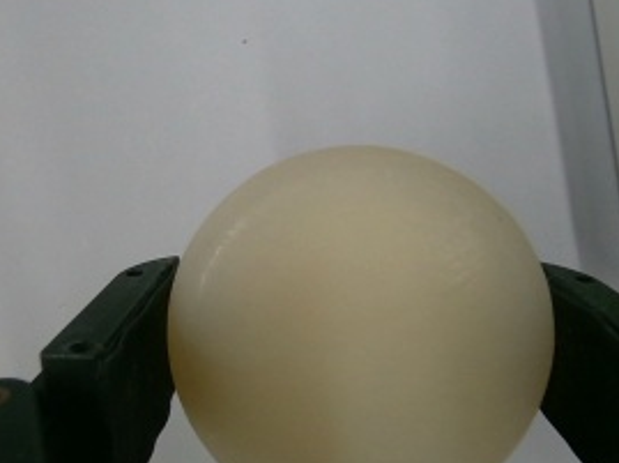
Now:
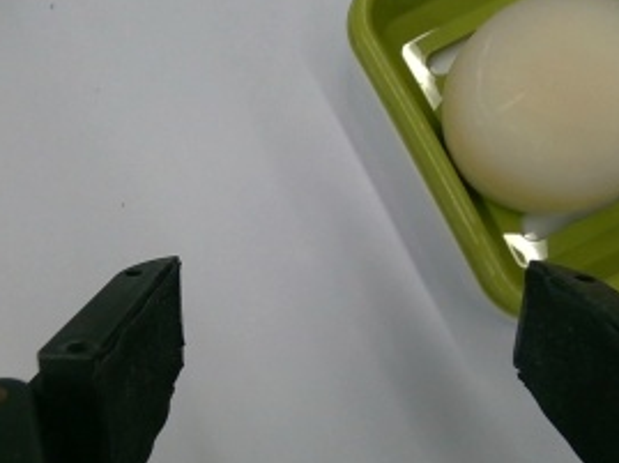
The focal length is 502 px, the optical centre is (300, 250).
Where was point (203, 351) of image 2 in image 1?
hidden
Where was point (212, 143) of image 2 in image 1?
out of view
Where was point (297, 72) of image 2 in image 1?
out of view
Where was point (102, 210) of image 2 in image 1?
[215, 43]
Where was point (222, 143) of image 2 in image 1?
[384, 0]
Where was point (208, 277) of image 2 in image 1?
hidden
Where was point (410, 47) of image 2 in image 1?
out of view
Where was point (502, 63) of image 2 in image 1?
out of view
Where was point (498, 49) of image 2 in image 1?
out of view
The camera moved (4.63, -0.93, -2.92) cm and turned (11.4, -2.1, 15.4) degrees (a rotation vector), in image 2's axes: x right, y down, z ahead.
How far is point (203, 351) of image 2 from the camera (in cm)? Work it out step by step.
Match in image 1: hidden, so can't triangulate
Depth: about 19.0 cm
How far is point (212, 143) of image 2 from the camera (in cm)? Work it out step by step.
Match in image 1: out of view, so can't triangulate
Depth: about 20.0 cm
